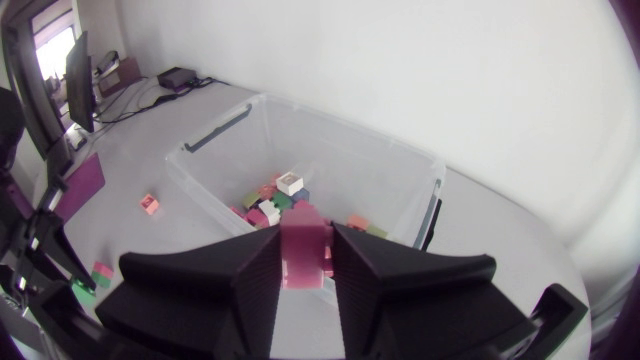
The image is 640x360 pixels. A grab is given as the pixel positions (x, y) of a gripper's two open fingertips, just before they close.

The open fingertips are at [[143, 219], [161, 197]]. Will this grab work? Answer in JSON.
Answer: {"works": true}

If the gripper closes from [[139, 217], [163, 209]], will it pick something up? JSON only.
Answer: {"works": false, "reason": "slips"}

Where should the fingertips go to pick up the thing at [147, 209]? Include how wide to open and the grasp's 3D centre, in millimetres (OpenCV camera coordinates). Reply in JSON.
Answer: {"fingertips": [[140, 211], [163, 203]], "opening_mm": 62, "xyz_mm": [-329, 81, 381]}

